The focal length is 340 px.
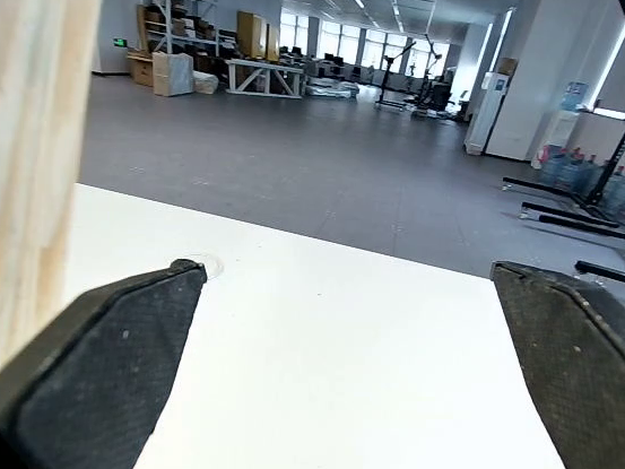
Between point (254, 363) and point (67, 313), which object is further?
point (254, 363)

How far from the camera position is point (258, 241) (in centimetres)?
44.8

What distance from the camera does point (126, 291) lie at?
0.230ft

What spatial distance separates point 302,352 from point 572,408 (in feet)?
0.81

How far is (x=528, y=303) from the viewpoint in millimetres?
77

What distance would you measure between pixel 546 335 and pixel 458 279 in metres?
0.37

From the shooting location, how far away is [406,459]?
218 mm

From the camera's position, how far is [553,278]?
0.233 feet

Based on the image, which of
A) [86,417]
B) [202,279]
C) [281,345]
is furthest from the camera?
[281,345]

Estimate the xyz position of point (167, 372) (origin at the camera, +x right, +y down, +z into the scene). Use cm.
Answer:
(-3.3, 3.2, 8.2)

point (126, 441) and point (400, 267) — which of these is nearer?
point (126, 441)

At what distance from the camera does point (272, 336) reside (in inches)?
12.01

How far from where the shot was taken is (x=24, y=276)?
0.335ft

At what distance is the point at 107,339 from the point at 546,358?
8.6 cm

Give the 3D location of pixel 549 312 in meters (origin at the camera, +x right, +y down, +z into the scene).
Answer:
(0.050, 0.016, 0.068)

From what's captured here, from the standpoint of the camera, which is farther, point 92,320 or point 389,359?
point 389,359

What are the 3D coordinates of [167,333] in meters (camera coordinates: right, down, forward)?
(-0.033, 0.023, 0.082)

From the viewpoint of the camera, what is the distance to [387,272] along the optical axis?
41.2 cm

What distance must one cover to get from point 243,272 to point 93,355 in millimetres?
329

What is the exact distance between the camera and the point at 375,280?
1.297 ft

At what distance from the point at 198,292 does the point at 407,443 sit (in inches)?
8.19

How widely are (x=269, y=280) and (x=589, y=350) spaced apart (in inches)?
13.24

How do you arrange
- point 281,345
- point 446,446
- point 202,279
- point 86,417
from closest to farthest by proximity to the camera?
point 86,417
point 202,279
point 446,446
point 281,345
